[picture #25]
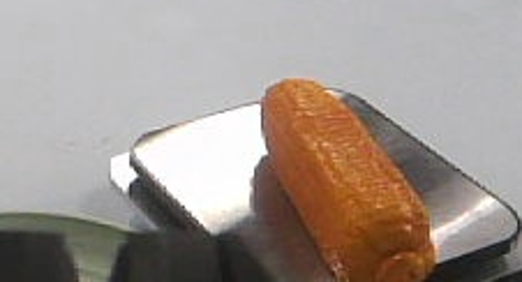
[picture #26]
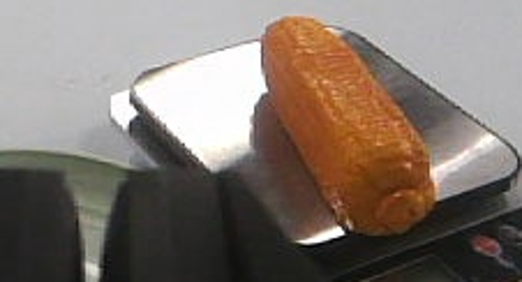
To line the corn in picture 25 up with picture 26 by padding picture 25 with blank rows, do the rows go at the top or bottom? Bottom
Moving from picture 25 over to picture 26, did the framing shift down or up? Down
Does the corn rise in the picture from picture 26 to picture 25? No
